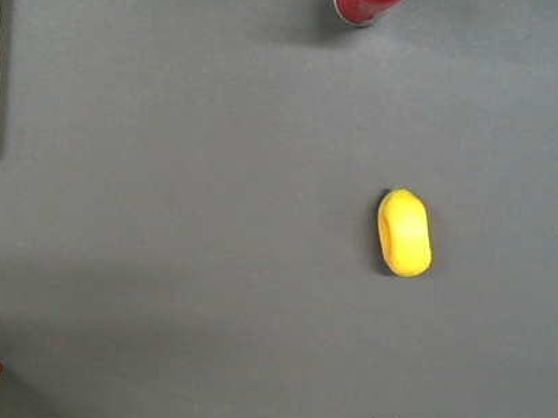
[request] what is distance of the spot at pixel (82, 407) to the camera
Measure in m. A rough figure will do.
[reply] 0.56 metres
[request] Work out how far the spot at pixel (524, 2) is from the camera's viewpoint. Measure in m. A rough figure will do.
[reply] 0.52 metres
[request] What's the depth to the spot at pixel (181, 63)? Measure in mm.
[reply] 508 millimetres
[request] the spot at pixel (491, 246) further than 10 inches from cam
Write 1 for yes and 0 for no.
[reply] 1
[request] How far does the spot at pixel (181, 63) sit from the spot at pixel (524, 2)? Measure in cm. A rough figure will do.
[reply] 32 centimetres
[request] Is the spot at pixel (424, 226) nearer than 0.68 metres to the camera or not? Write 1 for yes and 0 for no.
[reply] 1
